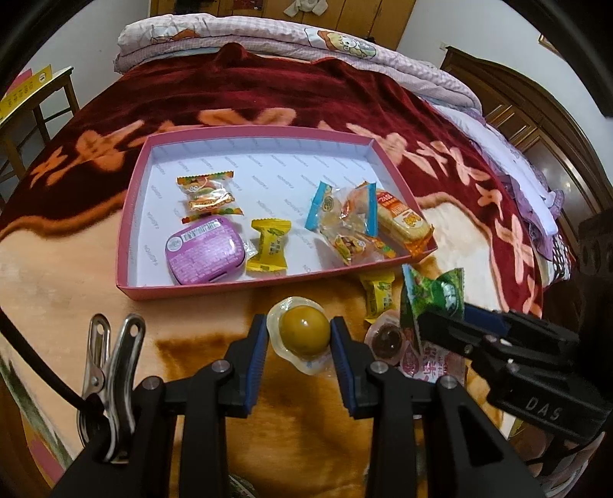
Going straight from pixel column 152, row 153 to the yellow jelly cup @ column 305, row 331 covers 9.5 inches.
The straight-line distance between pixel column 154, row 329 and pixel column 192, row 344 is 1.2 inches.
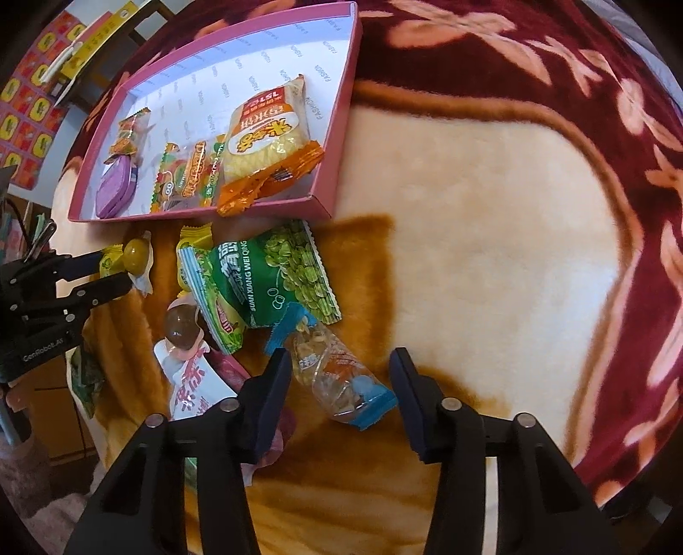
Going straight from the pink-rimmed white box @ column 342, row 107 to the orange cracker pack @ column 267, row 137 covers 1.7 inches.
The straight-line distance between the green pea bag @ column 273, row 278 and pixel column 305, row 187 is 1.7 inches.
